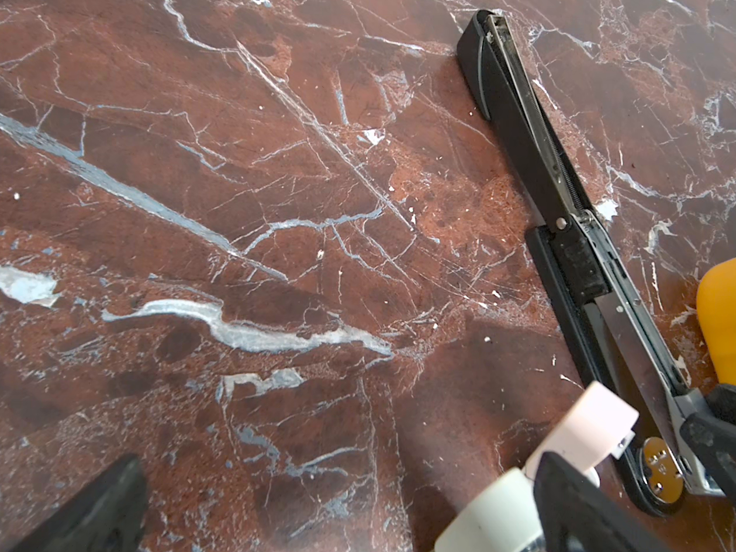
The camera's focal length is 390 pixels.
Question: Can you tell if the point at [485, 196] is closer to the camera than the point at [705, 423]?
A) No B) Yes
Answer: A) No

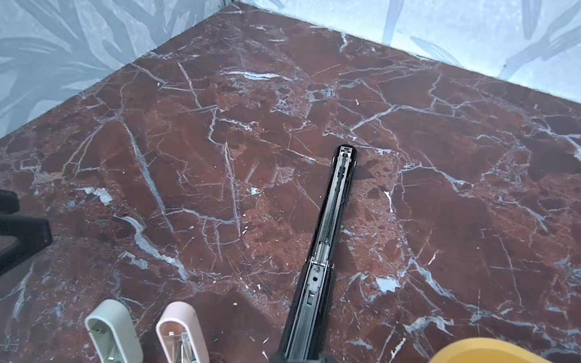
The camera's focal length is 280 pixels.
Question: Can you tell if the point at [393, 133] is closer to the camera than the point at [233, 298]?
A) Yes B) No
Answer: B) No

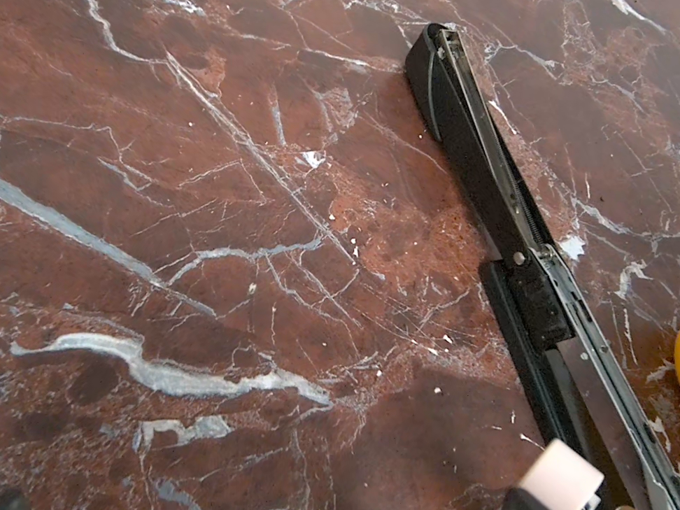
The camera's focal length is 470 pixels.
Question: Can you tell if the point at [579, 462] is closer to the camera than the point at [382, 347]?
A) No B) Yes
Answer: B) Yes

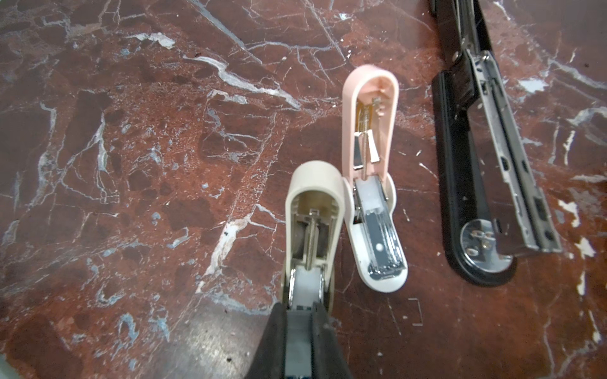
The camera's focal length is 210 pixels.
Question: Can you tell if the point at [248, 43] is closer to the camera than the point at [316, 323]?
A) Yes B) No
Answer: B) No

